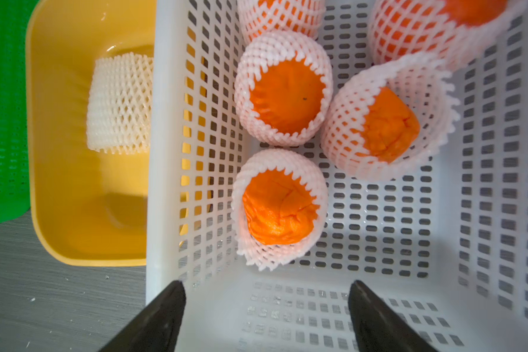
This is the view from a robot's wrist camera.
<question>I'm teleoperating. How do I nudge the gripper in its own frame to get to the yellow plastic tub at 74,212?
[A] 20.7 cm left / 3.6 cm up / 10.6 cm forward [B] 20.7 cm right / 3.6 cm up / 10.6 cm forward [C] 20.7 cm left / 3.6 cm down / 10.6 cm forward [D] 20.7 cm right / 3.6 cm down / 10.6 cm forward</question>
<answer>[C]</answer>
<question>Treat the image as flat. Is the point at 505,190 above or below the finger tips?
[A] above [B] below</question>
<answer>[A]</answer>
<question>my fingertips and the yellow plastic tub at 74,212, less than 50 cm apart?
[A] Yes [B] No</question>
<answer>[A]</answer>
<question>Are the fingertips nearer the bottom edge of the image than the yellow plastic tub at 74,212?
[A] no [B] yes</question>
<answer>[B]</answer>
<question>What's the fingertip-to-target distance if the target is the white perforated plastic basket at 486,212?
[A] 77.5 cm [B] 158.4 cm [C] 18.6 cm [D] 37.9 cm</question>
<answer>[C]</answer>
